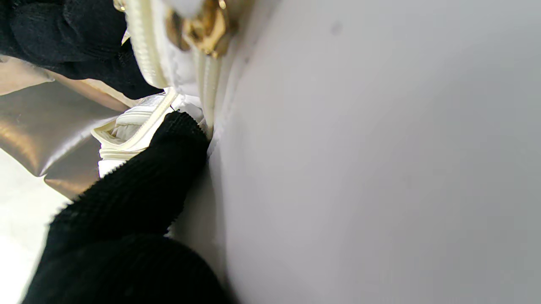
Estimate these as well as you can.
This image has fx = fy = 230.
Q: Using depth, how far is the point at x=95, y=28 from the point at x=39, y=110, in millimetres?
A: 566mm
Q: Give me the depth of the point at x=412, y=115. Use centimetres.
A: 5.4cm
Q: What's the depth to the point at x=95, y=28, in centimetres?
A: 10.3cm
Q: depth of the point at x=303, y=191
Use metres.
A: 0.065m
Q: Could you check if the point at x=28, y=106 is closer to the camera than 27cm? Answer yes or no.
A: no
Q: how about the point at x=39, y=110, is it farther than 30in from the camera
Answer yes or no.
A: no
